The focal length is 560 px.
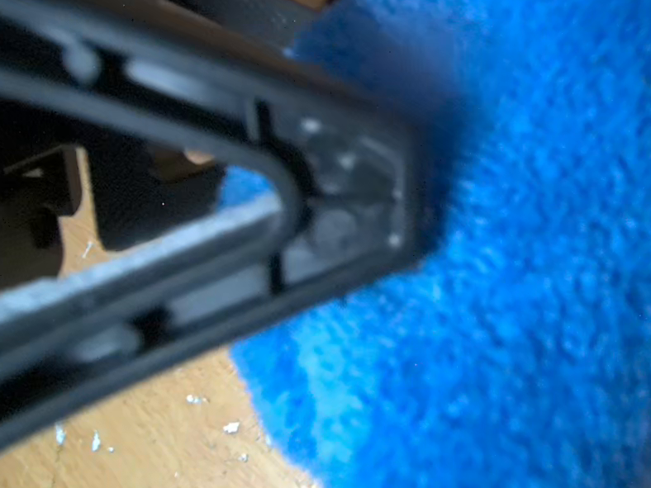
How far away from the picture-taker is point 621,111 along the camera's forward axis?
51 millimetres

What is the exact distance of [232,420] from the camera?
0.235 m

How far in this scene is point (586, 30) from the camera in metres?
0.053

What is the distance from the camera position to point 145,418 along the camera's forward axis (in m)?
0.261

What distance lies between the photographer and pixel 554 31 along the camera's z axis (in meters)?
0.055

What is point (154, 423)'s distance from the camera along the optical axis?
0.258m

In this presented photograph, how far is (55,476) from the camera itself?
0.285 meters

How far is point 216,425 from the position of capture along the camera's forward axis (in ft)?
0.786
